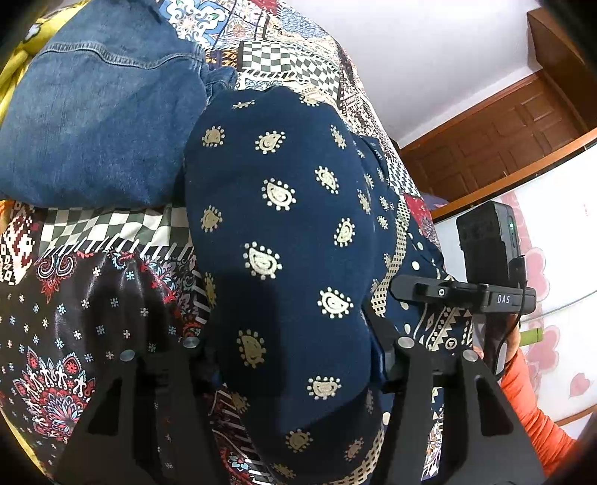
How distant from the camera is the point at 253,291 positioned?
0.260 ft

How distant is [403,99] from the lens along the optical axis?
1410mm

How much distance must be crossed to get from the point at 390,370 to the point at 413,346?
1.4 centimetres

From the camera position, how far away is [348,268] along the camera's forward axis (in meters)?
0.090

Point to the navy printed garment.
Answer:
(283, 238)

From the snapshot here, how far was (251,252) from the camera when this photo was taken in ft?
0.270

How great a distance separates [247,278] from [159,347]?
0.098 metres

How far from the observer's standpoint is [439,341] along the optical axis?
0.645 feet

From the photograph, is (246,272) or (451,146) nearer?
(246,272)

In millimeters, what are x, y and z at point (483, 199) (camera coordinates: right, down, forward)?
(976, -218, 901)

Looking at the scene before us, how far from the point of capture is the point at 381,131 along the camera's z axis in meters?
0.539

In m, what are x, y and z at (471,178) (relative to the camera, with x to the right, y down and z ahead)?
(1.354, -0.483, 1.376)

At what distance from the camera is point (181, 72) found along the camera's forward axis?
0.490 ft

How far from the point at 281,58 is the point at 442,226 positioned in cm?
122.3

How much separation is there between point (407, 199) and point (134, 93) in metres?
0.471

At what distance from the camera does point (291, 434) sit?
66mm

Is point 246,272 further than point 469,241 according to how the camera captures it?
No

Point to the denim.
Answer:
[93,111]

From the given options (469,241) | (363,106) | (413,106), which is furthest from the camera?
(413,106)
